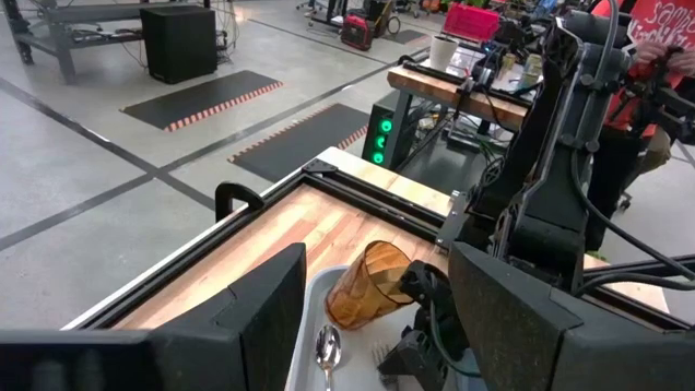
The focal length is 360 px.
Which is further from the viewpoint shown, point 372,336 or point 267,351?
point 372,336

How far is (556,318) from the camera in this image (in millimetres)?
62

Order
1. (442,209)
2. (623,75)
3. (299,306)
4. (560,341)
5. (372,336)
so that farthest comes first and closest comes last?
(442,209) > (372,336) > (623,75) > (299,306) > (560,341)

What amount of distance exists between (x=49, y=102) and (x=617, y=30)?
339.9 centimetres

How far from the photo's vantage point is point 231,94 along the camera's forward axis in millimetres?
3292

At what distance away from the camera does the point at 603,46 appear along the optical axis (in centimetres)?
36.2

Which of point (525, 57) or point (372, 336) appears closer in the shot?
point (372, 336)

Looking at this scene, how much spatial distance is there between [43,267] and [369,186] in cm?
155.5

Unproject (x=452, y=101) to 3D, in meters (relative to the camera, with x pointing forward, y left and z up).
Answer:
(1.606, -0.480, 0.430)

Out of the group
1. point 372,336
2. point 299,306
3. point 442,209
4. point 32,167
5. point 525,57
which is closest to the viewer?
point 299,306

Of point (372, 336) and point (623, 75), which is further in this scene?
point (372, 336)

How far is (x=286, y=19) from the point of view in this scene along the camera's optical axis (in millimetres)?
5947

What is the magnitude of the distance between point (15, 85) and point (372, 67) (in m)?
3.66

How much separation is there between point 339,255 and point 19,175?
7.293ft

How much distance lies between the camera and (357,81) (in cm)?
420.3

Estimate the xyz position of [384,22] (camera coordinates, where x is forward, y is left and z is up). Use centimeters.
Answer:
(576.3, -59.9, 282.6)

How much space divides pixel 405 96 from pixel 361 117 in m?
1.44

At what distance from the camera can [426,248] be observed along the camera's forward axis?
0.68m

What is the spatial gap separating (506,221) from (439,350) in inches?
5.77

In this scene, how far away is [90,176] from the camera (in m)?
2.03

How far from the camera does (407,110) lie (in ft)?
6.57

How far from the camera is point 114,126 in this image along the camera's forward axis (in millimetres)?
2512

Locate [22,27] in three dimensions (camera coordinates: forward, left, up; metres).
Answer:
(3.117, 2.855, 1.473)
